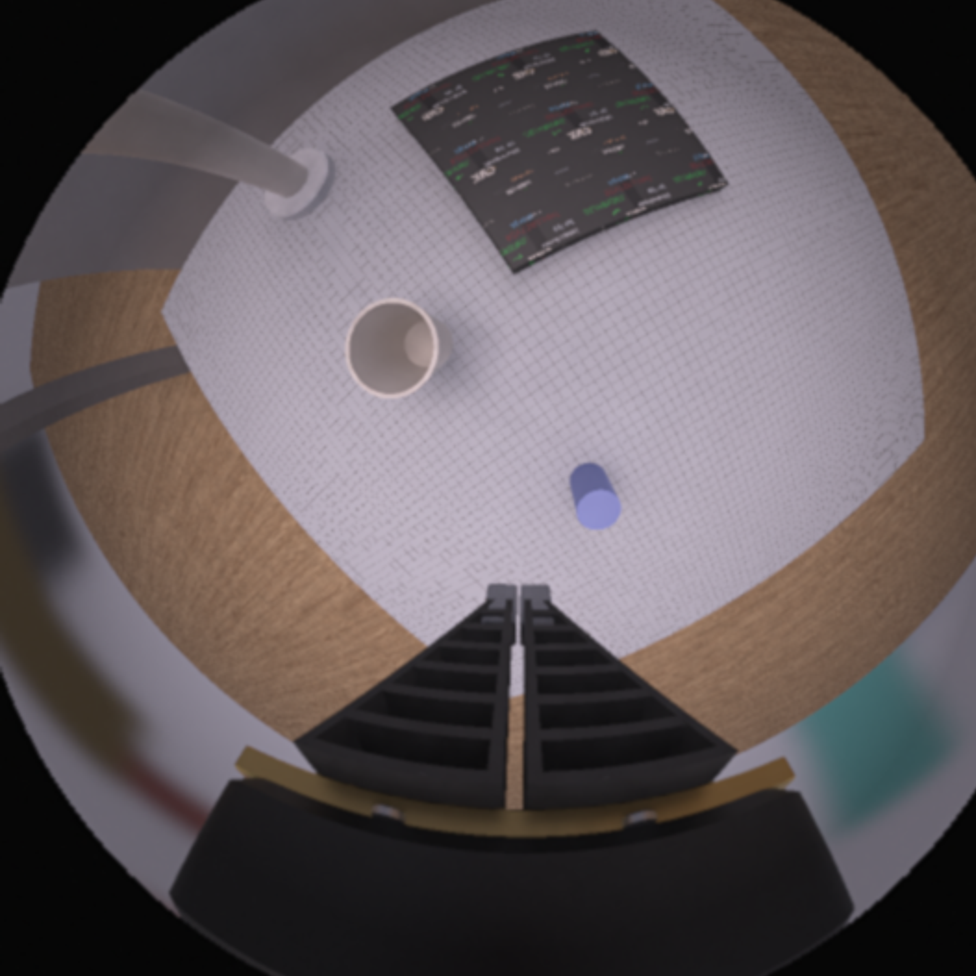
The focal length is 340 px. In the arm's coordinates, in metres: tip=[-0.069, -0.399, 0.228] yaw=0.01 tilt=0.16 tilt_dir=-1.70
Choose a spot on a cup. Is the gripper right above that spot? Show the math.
Cup: at (395, 347)
Where the gripper would land: (527, 411)
Error right in the image ≈ -0.123 m
Error up in the image ≈ 0.068 m
Image right, in the arm's axes = (cos(yaw), sin(yaw)) = (cos(0.01), sin(0.01)) = (1.000, 0.010)
Image up, in the arm's axes = (-sin(yaw), cos(yaw)) = (-0.010, 1.000)
Move = error right · image right + error up · image up = -0.123 · (1.000, 0.010) + 0.068 · (-0.010, 1.000) = (-0.124, 0.067) m
Target = tip + move = (-0.069, -0.399) + (-0.124, 0.067) = (-0.193, -0.332) m
Distance to move = √((-0.124)² + 0.067²) = 0.141 m
Lined up (within 0.02 m)? 0.141 ≥ 0.02, so no
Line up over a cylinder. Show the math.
Cylinder: at (593, 497)
Where the gripper would land: (527, 411)
Error right in the image ≈ 0.060 m
Error up in the image ≈ -0.059 m
Image right, in the arm's axes = (cos(yaw), sin(yaw)) = (cos(0.01), sin(0.01)) = (1.000, 0.010)
Image up, in the arm's axes = (-sin(yaw), cos(yaw)) = (-0.010, 1.000)
Move = error right · image right + error up · image up = 0.060 · (1.000, 0.010) + (-0.059) · (-0.010, 1.000) = (0.061, -0.058) m
Target = tip + move = (-0.069, -0.399) + (0.061, -0.058) = (-0.008, -0.457) m
Distance to move = √(0.061² + (-0.058)²) = 0.084 m
Lined up to begin with (within 0.02 m)? 0.084 ≥ 0.02, so no
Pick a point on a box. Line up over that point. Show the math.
Box: at (558, 147)
Where the gripper would land: (527, 411)
Error right in the image ≈ 0.024 m
Error up in the image ≈ 0.264 m
Image right, in the arm's axes = (cos(yaw), sin(yaw)) = (cos(0.01), sin(0.01)) = (1.000, 0.010)
Image up, in the arm's axes = (-sin(yaw), cos(yaw)) = (-0.010, 1.000)
Move = error right · image right + error up · image up = 0.024 · (1.000, 0.010) + 0.264 · (-0.010, 1.000) = (0.021, 0.264) m
Target = tip + move = (-0.069, -0.399) + (0.021, 0.264) = (-0.048, -0.135) m
Distance to move = √(0.021² + 0.264²) = 0.265 m
Lined up to begin with (within 0.02 m)? 0.265 ≥ 0.02, so no
